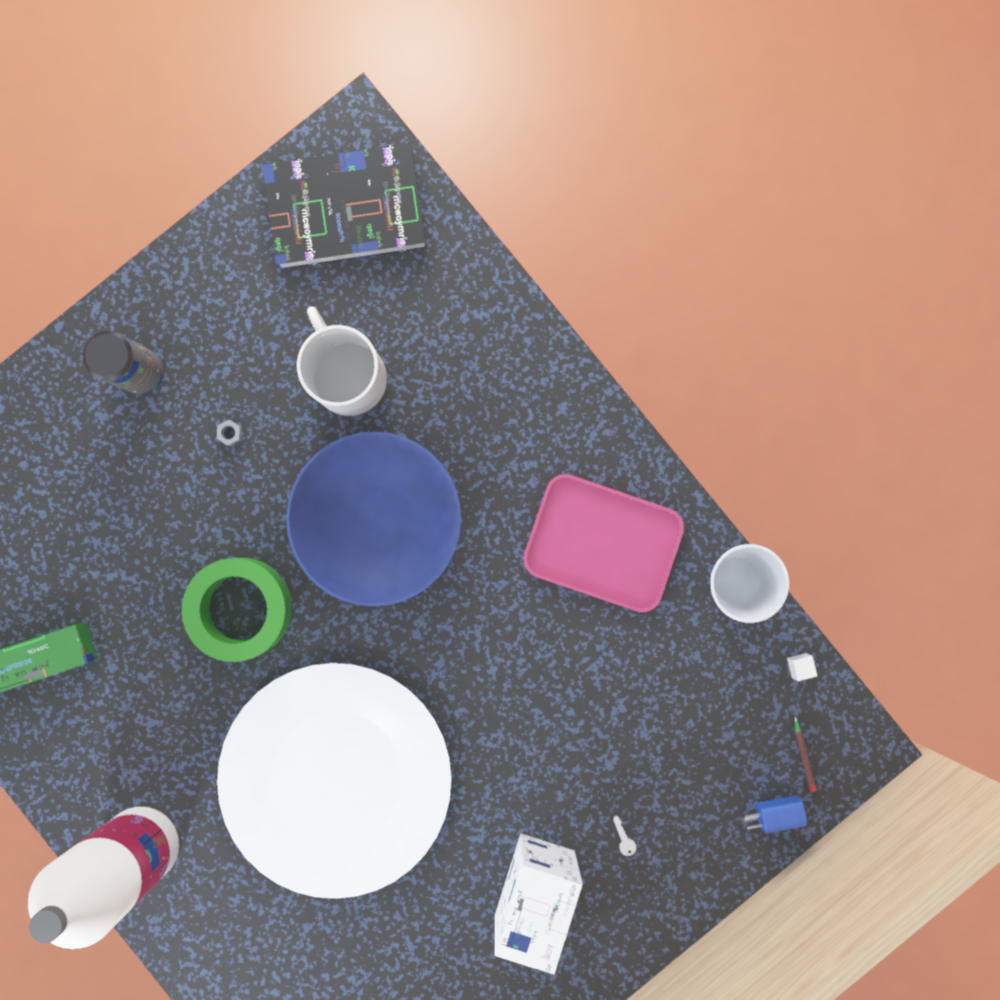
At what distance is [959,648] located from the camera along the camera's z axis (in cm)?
210.3

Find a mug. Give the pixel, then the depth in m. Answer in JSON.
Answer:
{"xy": [341, 368], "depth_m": 1.486}

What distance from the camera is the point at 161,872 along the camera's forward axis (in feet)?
4.609

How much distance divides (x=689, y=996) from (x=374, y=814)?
1.309 feet

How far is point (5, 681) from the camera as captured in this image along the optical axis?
56.61 inches

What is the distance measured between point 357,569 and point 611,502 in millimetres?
303

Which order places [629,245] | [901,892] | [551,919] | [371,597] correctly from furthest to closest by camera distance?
[629,245], [371,597], [551,919], [901,892]

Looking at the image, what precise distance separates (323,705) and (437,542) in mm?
229

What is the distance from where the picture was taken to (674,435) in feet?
6.934

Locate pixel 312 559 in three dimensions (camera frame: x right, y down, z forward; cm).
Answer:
(-21.2, 6.7, 144.6)

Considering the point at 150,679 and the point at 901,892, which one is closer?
the point at 901,892

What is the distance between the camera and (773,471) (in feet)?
6.929

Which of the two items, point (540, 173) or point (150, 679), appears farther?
point (540, 173)

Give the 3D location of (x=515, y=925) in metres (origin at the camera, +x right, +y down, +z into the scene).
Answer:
(0.016, 0.441, 1.327)

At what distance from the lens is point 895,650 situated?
2.103m

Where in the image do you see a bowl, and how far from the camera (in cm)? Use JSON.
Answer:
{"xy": [373, 518], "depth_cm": 148.0}

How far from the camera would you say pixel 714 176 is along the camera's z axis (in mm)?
2127

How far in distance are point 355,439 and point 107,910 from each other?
1.801ft

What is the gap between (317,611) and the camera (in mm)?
1481
